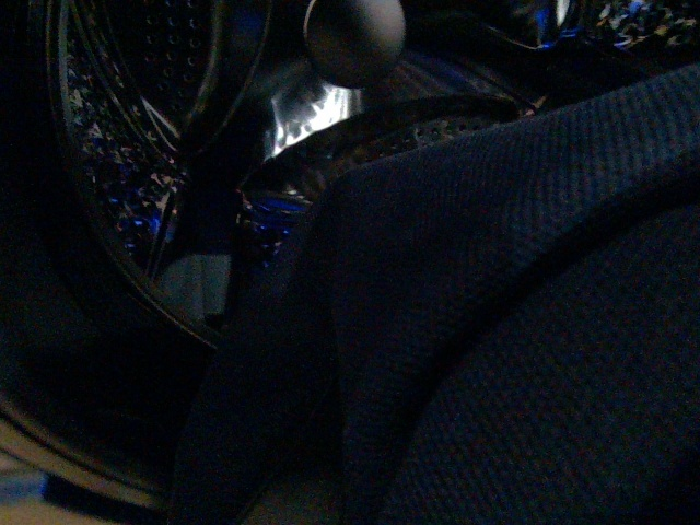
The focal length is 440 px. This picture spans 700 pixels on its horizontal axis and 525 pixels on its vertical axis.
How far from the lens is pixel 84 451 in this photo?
0.167m

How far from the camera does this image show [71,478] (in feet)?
0.538

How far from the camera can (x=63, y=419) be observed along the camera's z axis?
6.38 inches

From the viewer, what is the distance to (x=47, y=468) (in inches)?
6.21

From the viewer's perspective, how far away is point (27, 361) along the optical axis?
0.497ft

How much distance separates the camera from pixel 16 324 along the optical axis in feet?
0.502

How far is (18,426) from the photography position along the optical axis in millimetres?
147

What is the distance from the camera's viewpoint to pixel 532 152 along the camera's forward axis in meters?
0.062

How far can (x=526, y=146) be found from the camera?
0.063 meters

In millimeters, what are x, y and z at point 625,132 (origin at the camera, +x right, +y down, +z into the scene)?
(36, -18, 57)
